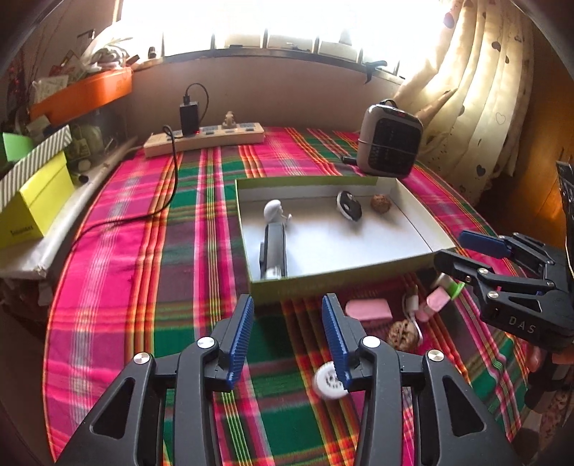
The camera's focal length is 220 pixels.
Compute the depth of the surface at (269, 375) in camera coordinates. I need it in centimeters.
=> 14.3 cm
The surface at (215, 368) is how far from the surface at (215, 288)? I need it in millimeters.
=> 129 mm
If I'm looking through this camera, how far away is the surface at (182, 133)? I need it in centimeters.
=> 38.0 cm
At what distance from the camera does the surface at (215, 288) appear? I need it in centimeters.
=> 19.0 cm
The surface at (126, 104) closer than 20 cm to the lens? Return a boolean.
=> False
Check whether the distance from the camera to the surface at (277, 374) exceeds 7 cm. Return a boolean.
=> True
